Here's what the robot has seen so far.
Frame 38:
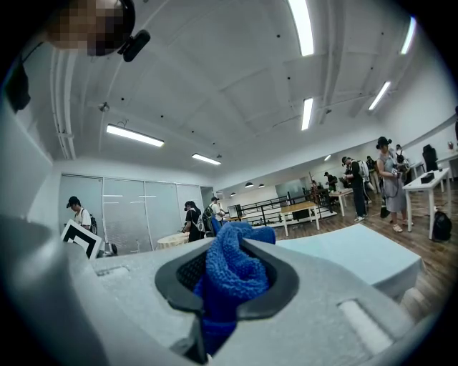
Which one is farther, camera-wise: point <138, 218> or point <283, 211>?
In terms of distance to the camera, between point <138, 218> and point <283, 211> the larger belongs to point <283, 211>.

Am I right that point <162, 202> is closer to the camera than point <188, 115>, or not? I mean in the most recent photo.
No

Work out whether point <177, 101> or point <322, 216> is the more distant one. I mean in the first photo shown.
Between point <177, 101> and point <322, 216>, the object deeper in the scene is point <322, 216>.

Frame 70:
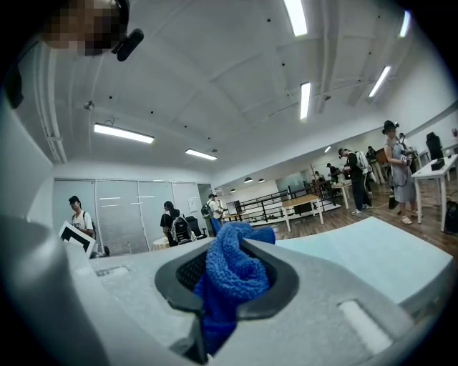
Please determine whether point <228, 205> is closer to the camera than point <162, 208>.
No

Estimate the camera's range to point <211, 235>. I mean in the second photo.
The estimated depth of point <211, 235> from the camera is 4.1 m.

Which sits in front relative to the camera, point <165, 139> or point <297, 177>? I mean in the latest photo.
Comparing point <165, 139> and point <297, 177>, the smaller distance from the camera belongs to point <165, 139>.

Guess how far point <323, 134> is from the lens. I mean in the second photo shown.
Point <323, 134> has a depth from the camera of 2.9 m.

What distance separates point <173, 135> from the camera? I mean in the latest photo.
Point <173, 135> appears at a camera distance of 3.0 m.

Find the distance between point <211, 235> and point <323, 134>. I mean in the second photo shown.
In the real scene, point <211, 235> and point <323, 134> are separated by 5.7 m, point to point.

